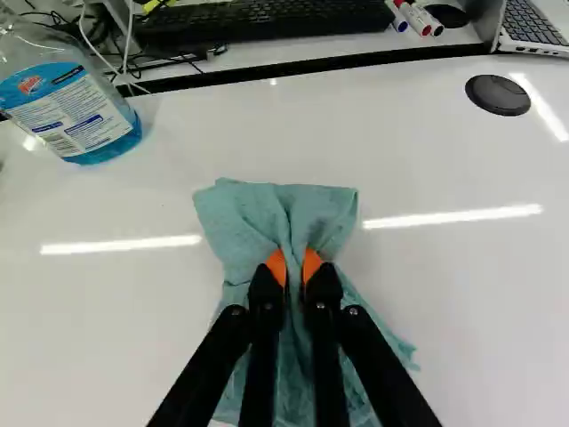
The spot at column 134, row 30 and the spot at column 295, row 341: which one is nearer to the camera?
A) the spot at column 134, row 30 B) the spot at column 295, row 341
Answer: B
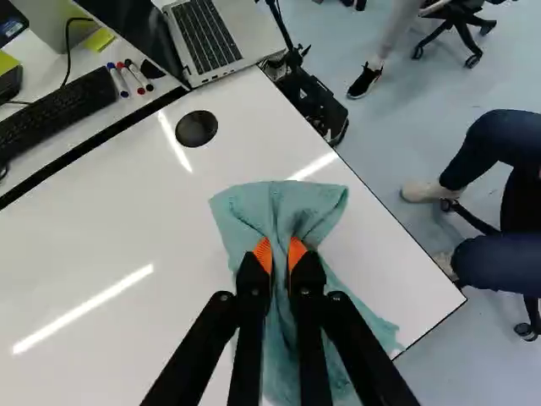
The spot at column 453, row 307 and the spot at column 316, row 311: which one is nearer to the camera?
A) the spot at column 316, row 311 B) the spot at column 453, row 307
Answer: A
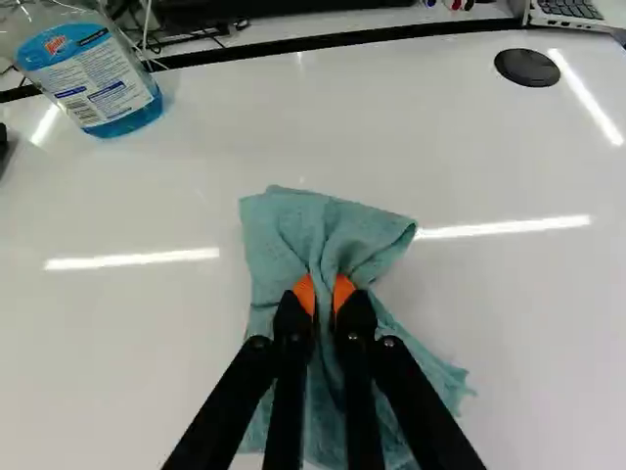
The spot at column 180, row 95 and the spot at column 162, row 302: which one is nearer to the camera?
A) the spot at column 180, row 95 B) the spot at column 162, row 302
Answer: B
